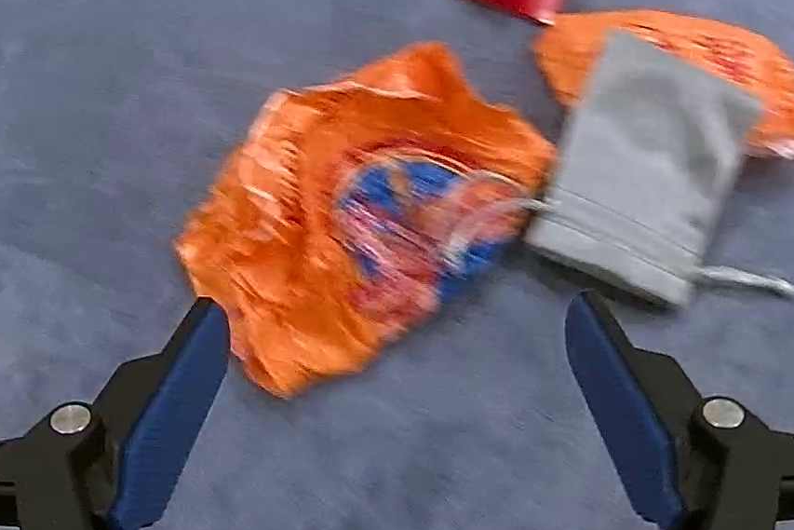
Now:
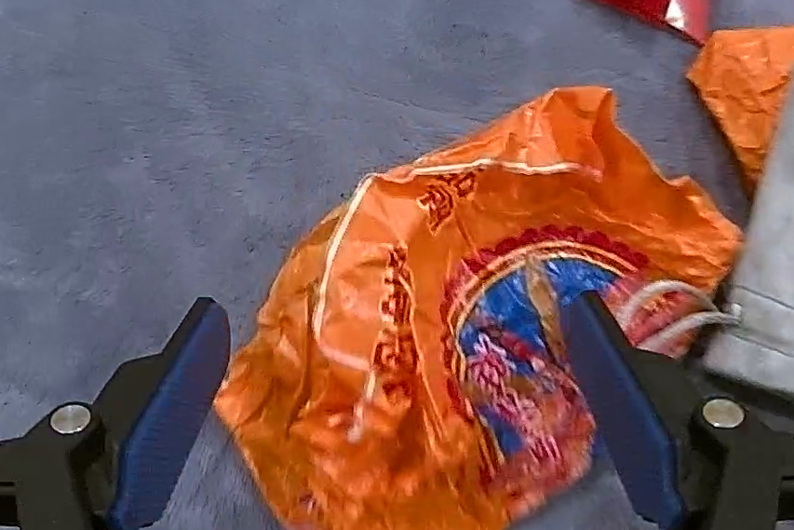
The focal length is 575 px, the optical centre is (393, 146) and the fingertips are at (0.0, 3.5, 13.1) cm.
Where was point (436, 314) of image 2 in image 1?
[322, 180]
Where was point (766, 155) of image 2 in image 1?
[578, 95]
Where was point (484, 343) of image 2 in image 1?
[356, 206]
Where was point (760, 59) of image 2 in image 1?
[586, 32]
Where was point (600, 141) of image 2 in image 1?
[443, 80]
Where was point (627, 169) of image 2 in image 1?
[461, 99]
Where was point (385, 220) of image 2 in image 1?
[290, 117]
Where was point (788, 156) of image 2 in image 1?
[594, 96]
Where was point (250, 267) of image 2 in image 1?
[208, 167]
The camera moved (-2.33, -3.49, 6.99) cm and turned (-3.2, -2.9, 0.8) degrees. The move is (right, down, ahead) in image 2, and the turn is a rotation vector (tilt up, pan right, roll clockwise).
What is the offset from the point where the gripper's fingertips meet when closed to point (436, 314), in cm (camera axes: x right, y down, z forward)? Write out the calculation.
In image 1: (322, 180)
Lens distortion: small
Without the rotation = (322, 180) rotated by (3.2, 2.9, -0.8) degrees = (352, 149)
Parallax in y = 149 - 314 = -165 px
Pixels from centre = 149 - 146 = 3 px
Depth = (focal length * move down - pixels from centre * move ahead) / parallax = (575 * (-3.49) - 3 * 6.99) / (-165) = (-2006.75 - 20.97) / (-165) = -2027.72 / (-165) = 12.3 cm
Right of the camera = (x - centre x) * depth / focal length = (436 - 393) * 12.3 / 575 = 0.9 cm
Down from the camera = (y - centre y) * depth / focal length = (314 - 146) * 12.3 / 575 = 3.6 cm
From the fingertips = (right, down, depth) - fingertips = (0.9, 3.6, 12.3) - (0.0, 3.5, 13.1) = (0.9, 0.1, -0.8) cm
Would the fingertips close on that exact spot? yes
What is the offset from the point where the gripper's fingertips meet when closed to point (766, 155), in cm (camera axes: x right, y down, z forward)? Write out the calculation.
In image 1: (578, 95)
Lens distortion: too large to triangulate
Estimated depth: about 14.2 cm
Right of the camera: about 10.9 cm
Down from the camera: about 0.3 cm
From the fingertips = (right, down, depth) - fingertips = (10.9, 0.3, 14.2) - (0.0, 3.5, 13.1) = (10.9, -3.2, 1.1) cm
Would the fingertips close on that exact spot? no
